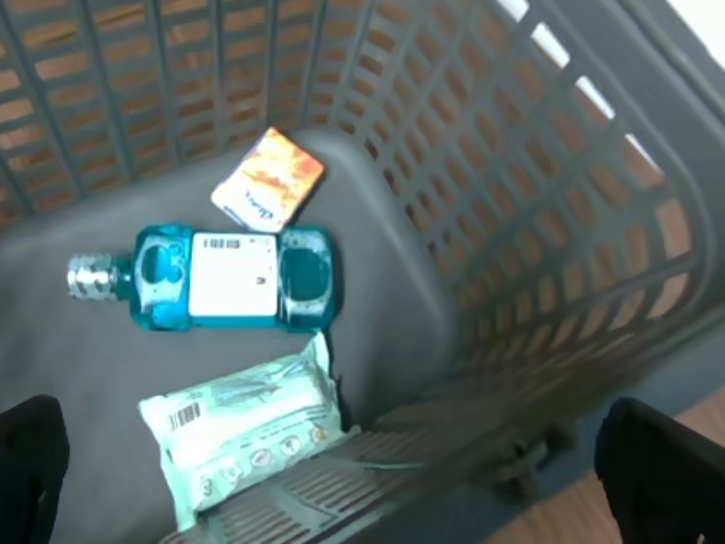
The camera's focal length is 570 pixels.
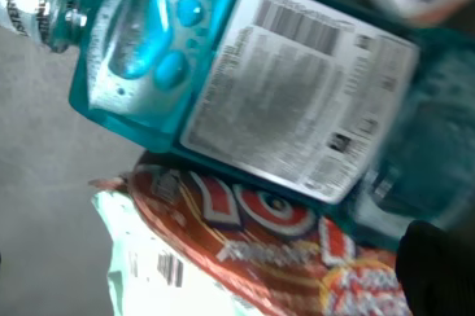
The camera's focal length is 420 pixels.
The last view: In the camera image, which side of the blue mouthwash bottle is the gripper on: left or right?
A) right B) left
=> B)
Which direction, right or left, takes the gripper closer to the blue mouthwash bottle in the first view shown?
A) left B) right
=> A)
